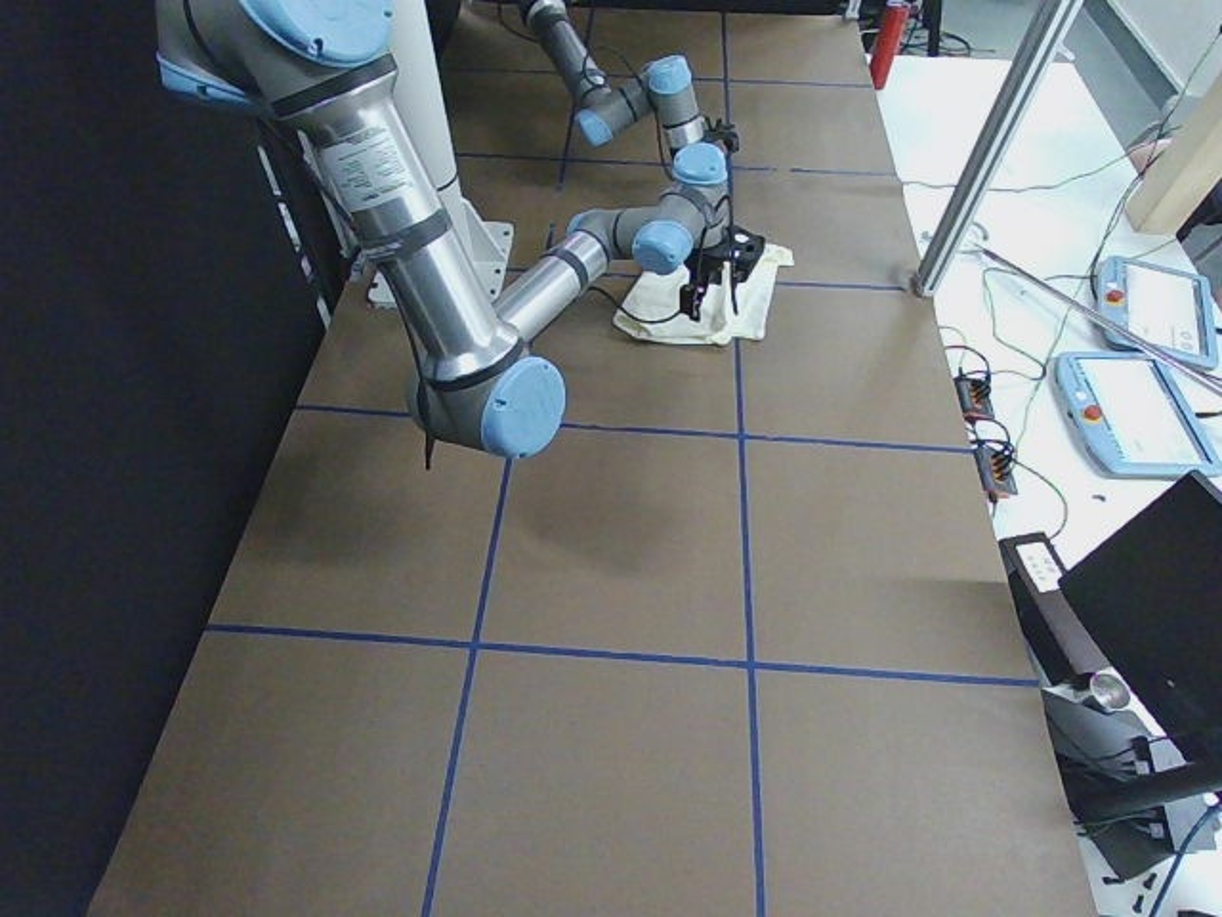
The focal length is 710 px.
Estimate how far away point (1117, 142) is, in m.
1.939
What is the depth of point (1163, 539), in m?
0.833
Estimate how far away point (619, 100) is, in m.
1.404
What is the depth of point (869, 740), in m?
0.947
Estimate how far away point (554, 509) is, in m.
1.151
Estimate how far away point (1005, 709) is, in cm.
96.8
